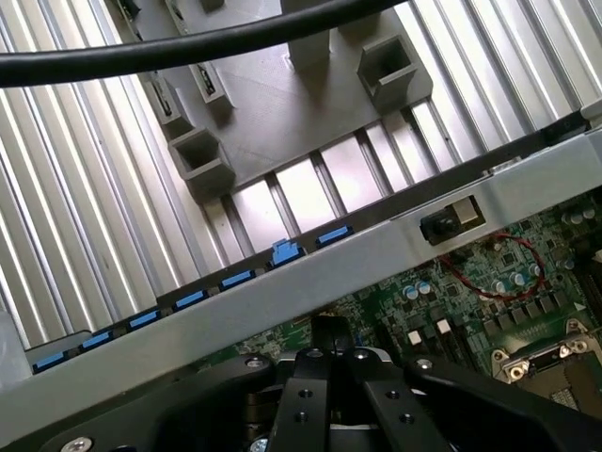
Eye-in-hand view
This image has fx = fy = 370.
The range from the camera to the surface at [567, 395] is 0.252 metres.
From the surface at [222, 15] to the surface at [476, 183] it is 0.268 metres.
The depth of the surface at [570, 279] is 0.256 metres.
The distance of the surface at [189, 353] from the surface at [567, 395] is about 0.267 metres.
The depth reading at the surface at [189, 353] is 0.119 metres.
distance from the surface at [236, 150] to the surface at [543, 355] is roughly 0.268 metres
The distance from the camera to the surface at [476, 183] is 0.119 metres.
